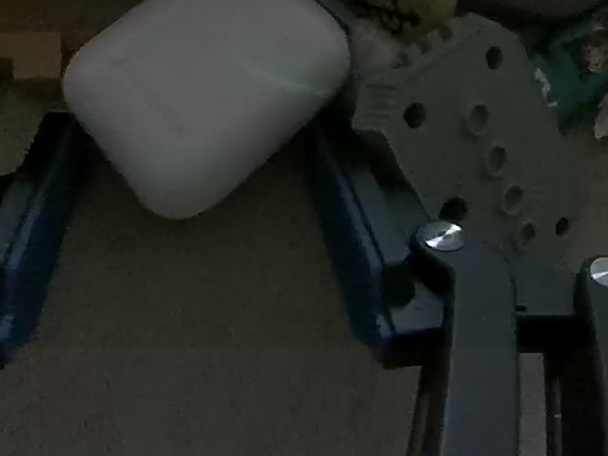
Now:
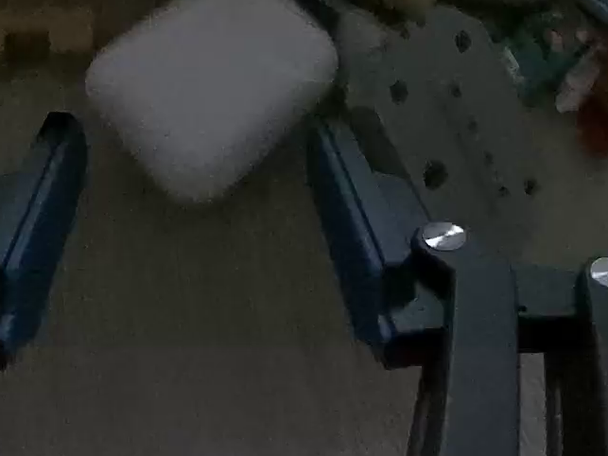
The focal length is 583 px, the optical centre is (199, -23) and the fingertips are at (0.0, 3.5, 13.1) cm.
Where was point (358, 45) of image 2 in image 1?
[369, 57]
